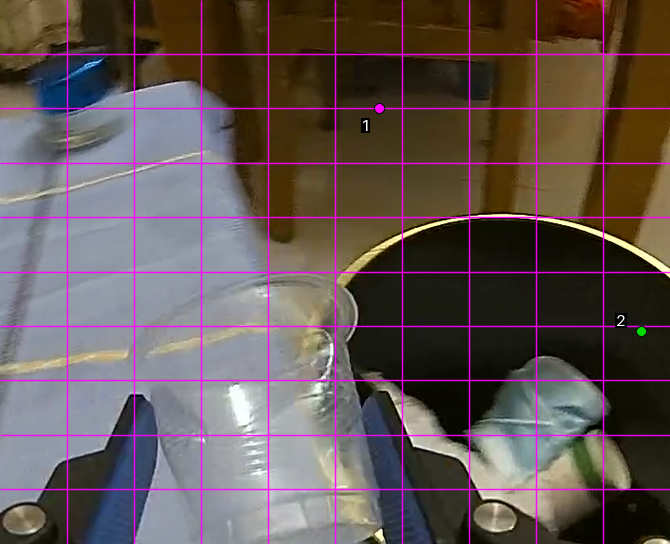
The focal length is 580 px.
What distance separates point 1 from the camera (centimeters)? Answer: Approx. 141.5 cm
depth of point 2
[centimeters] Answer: Approx. 33.5 cm
